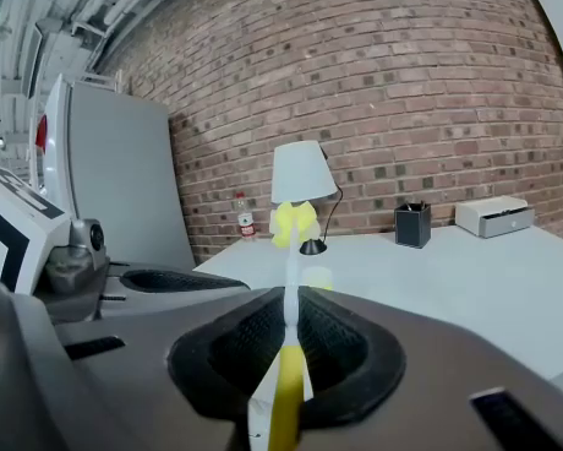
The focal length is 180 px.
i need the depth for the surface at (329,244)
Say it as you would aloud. Sixty-six centimetres
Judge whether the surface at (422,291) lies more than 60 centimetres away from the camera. No
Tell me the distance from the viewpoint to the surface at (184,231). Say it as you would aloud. Ninety-four centimetres
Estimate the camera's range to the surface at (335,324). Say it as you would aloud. Seven centimetres
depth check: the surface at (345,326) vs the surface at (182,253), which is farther The surface at (182,253)
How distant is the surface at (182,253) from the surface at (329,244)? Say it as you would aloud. Seventy-four centimetres
